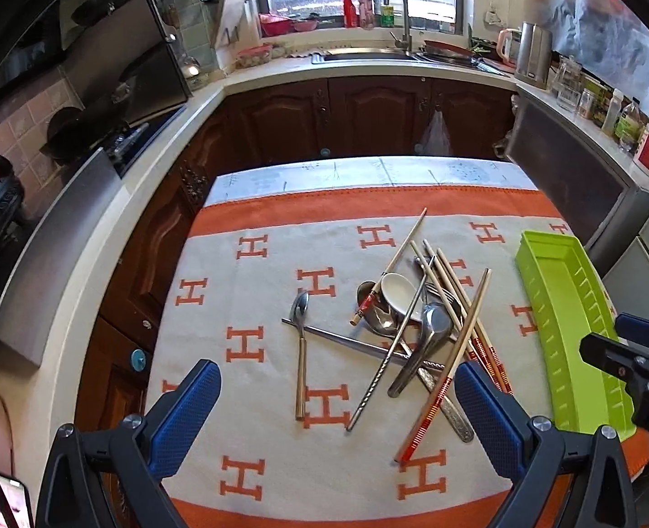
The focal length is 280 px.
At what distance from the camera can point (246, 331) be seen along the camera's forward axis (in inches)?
12.30

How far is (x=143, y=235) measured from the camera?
0.429 metres

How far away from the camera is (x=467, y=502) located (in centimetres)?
16.6

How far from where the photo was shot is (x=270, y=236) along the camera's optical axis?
407 millimetres

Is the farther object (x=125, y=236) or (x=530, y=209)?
(x=530, y=209)

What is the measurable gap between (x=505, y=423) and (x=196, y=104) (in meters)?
0.913

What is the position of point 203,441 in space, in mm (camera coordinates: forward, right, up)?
(232, -131, -184)

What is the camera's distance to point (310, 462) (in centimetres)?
21.5

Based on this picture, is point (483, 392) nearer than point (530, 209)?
Yes

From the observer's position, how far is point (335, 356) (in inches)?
11.16

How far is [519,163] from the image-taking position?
2.797ft

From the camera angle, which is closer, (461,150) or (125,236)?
(125,236)

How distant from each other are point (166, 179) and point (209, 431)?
489 millimetres

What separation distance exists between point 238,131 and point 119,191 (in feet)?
2.068

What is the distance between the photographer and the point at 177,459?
65mm

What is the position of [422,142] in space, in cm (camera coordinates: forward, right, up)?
(96.8, 37.2, 47.9)

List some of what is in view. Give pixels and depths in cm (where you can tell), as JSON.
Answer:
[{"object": "stove", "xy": [123, 140], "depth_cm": 55.6}, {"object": "sink", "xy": [382, 55], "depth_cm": 94.0}, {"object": "kettle", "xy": [534, 53]}, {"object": "white ceramic spoon", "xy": [400, 292], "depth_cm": 30.3}, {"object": "long lime-green tray", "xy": [572, 330], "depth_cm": 25.3}]

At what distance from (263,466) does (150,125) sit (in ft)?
2.759
